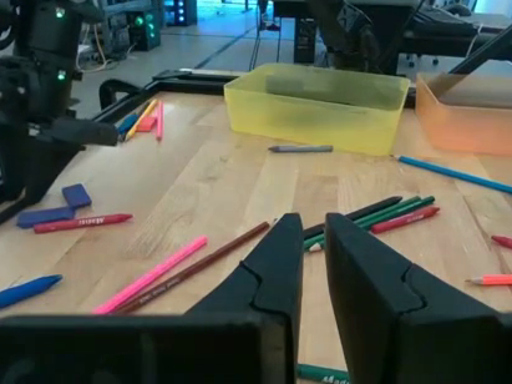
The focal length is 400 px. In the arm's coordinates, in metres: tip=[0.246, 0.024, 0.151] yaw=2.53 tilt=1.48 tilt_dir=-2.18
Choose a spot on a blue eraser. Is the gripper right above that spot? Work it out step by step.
Blue eraser: at (31, 217)
Spot straight below the gripper: below the picture
Offset right in the picture ≈ -0.247 m
Offset up in the picture ≈ 0.239 m
Picture right, in the arm's axes = (cos(yaw), sin(yaw)) = (cos(2.53), sin(2.53)) = (-0.819, 0.574)
Picture up, in the arm's axes = (-sin(yaw), cos(yaw)) = (-0.574, -0.819)
Move = offset right * picture right + offset up * picture up = -0.247 * (-0.819, 0.574) + 0.239 * (-0.574, -0.819) = (0.065, -0.338) m
Goal = tip + move = (0.246, 0.024) + (0.065, -0.338) = (0.311, -0.314) m
Length of the move = sqrt(0.065^2 + (-0.338)^2) = 0.344 m
Lined up (within 0.02 m)? 0.344 >= 0.02, so no
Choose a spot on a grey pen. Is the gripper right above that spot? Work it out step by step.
Grey pen: at (280, 148)
Spot straight below the gripper: below the picture
Offset right in the picture ≈ -0.003 m
Offset up in the picture ≈ 0.414 m
Picture right, in the arm's axes = (cos(yaw), sin(yaw)) = (cos(2.53), sin(2.53)) = (-0.819, 0.574)
Picture up, in the arm's axes = (-sin(yaw), cos(yaw)) = (-0.574, -0.819)
Move = offset right * picture right + offset up * picture up = -0.003 * (-0.819, 0.574) + 0.414 * (-0.574, -0.819) = (-0.235, -0.341) m
Goal = tip + move = (0.246, 0.024) + (-0.235, -0.341) = (0.011, -0.317) m
Length of the move = sqrt((-0.235)^2 + (-0.341)^2) = 0.414 m
Lined up (within 0.02 m)? 0.414 >= 0.02, so no
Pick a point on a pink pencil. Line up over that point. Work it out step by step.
Pink pencil: at (112, 303)
Spot straight below the gripper: below the picture
Offset right in the picture ≈ -0.128 m
Offset up in the picture ≈ 0.132 m
Picture right, in the arm's axes = (cos(yaw), sin(yaw)) = (cos(2.53), sin(2.53)) = (-0.819, 0.574)
Picture up, in the arm's axes = (-sin(yaw), cos(yaw)) = (-0.574, -0.819)
Move = offset right * picture right + offset up * picture up = -0.128 * (-0.819, 0.574) + 0.132 * (-0.574, -0.819) = (0.029, -0.182) m
Goal = tip + move = (0.246, 0.024) + (0.029, -0.182) = (0.275, -0.158) m
Length of the move = sqrt(0.029^2 + (-0.182)^2) = 0.184 m
Lined up before the move (within 0.02 m)? 0.184 >= 0.02, so no
